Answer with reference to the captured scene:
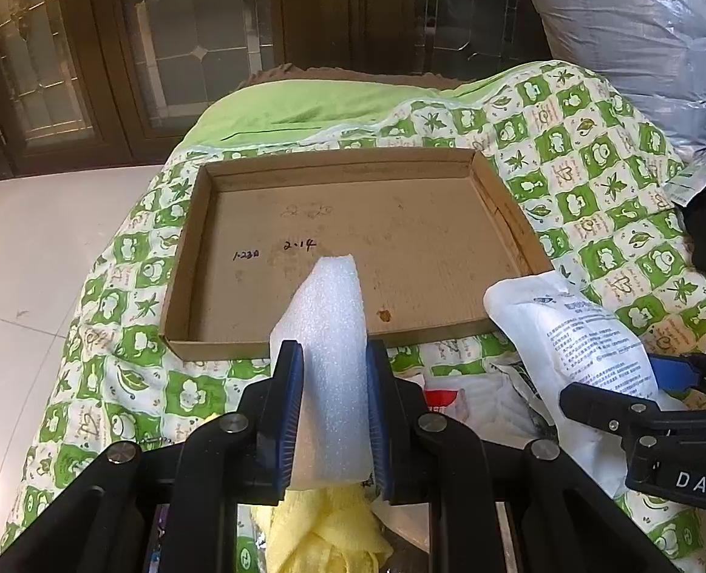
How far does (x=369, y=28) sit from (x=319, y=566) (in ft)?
3.78

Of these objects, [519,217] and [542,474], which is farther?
[519,217]

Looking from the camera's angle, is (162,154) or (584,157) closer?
(584,157)

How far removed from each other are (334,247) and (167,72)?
1.13 m

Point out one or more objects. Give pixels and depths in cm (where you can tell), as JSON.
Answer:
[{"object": "gauze packet", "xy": [581, 342], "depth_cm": 16.2}, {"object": "grey plastic bag", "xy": [635, 33]}, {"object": "cardboard tray", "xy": [204, 227], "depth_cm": 33.9}]

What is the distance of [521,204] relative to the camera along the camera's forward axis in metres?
0.36

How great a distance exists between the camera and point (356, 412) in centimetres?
11.7

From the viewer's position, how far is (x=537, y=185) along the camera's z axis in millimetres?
362

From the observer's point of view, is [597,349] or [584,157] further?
[584,157]

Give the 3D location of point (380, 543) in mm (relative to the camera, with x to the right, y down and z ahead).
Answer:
(17, 137, 164)

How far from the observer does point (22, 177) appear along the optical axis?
4.064 feet

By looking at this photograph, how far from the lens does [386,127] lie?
1.379 feet

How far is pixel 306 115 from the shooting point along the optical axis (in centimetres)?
45.1

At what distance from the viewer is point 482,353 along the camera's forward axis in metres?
0.28

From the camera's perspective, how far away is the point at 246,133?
440 mm

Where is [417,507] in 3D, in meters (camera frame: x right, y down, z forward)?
(0.035, 0.117, 0.171)

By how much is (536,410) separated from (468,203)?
0.23 metres

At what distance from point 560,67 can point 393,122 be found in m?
0.24
